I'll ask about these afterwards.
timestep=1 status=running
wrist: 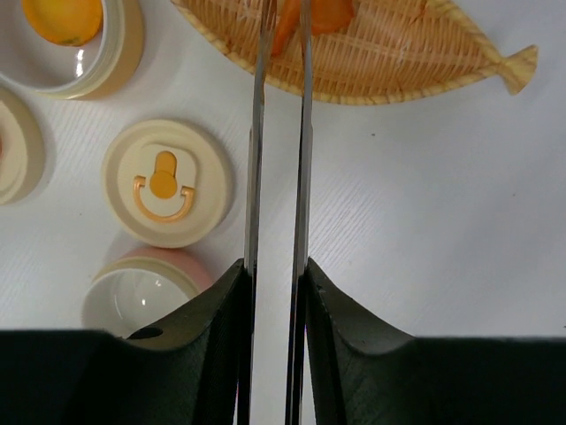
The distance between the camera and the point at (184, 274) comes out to 0.298m.
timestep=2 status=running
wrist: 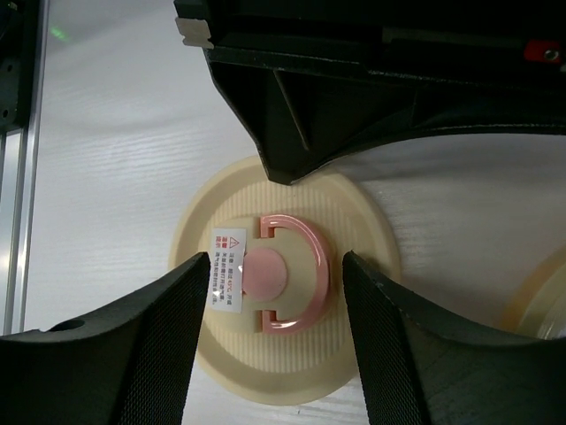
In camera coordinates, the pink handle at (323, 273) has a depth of 0.143m.
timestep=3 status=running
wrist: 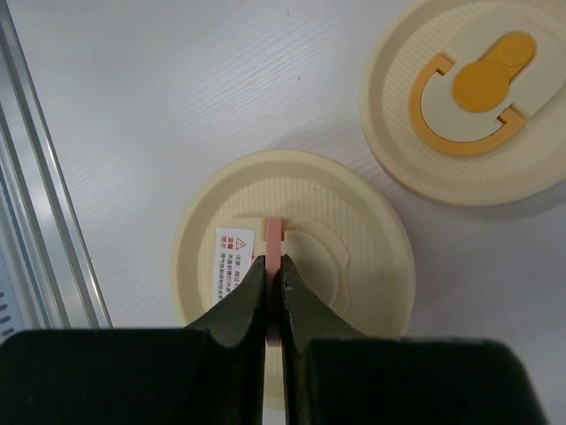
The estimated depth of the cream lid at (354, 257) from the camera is 0.147m.
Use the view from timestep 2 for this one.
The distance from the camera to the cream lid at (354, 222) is 0.146m.
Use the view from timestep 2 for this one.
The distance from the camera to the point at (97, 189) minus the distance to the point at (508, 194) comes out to 0.103m.
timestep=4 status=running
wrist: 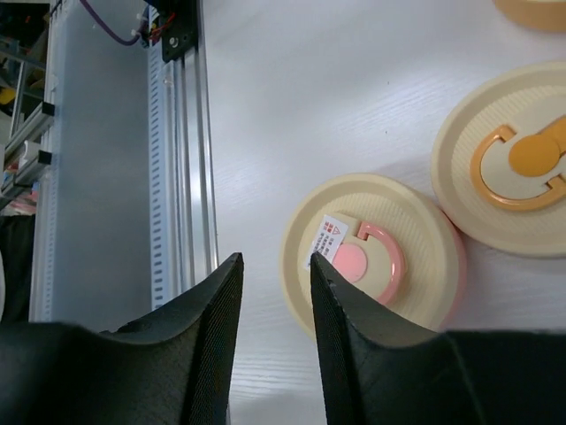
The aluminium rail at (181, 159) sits 0.451m from the camera.
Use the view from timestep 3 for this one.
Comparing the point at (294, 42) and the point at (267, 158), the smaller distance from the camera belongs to the point at (267, 158).
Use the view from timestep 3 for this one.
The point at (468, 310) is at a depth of 0.185m.
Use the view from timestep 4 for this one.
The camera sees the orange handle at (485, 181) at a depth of 0.213m.
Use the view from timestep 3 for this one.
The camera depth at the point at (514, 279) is 0.178m.
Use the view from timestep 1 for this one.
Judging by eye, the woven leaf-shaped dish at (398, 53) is 0.273m from the camera.
